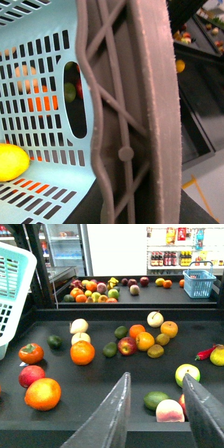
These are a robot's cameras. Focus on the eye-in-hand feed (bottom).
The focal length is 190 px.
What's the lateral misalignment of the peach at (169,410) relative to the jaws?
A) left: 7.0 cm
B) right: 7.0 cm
B) right: 7.0 cm
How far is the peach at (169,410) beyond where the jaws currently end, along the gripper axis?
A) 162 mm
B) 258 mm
B) 258 mm
